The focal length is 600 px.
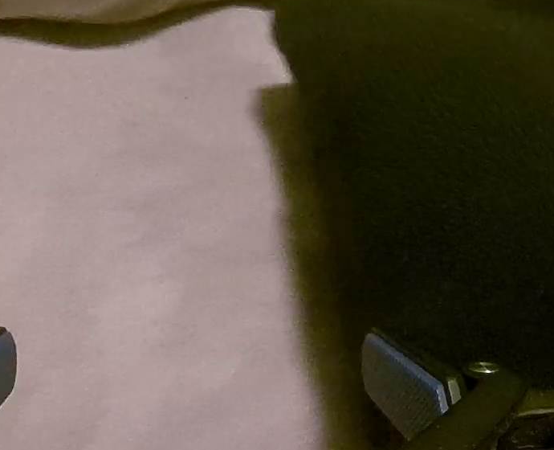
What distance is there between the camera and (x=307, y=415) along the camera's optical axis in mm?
221

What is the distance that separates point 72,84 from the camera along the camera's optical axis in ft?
1.176

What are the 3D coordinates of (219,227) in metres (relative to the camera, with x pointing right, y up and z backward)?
(-0.027, -0.001, -0.287)

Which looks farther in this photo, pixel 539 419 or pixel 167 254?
pixel 167 254

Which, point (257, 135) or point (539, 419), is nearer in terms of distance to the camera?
point (539, 419)

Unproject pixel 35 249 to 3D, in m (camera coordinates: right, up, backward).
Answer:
(-0.109, -0.012, -0.258)

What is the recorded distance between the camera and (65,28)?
1.346 feet

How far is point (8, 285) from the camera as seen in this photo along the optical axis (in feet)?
0.790

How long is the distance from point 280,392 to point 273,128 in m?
0.172

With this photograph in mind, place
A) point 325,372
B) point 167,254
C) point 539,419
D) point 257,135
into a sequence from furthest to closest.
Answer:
point 257,135, point 167,254, point 325,372, point 539,419

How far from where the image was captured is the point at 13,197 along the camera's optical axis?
280 millimetres

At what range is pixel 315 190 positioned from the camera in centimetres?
31.8

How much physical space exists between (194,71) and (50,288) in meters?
0.195

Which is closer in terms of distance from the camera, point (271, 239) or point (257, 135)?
point (271, 239)

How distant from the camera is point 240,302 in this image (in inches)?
10.13

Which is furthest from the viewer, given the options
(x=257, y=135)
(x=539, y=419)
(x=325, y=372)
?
(x=257, y=135)

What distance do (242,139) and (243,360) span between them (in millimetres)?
145

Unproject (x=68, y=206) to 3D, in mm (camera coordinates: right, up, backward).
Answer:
(-102, 9, -283)

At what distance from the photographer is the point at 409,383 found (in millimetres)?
118

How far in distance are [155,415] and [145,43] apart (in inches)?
11.12

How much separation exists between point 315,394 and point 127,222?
122 millimetres

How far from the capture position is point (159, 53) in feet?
1.303

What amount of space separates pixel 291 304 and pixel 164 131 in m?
0.135
